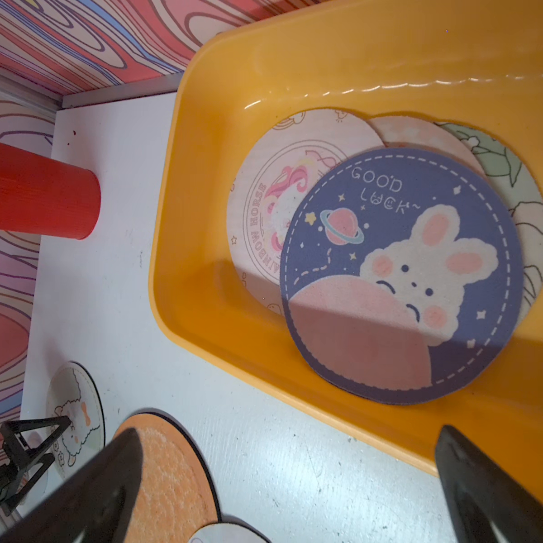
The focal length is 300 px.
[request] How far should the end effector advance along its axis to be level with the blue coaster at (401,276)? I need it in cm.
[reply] Around 14.8 cm forward.
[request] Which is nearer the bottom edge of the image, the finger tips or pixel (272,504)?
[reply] Pixel (272,504) is nearer the bottom of the image than the finger tips.
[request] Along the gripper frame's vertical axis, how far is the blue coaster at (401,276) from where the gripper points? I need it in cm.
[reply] Go 2.1 cm down.
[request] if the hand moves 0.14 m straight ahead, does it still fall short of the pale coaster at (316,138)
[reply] yes
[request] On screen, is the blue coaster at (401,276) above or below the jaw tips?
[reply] In the frame, the blue coaster at (401,276) is above the jaw tips.
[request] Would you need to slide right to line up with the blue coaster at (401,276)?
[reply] yes
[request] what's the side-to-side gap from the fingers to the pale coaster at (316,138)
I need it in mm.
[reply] 18 mm right.
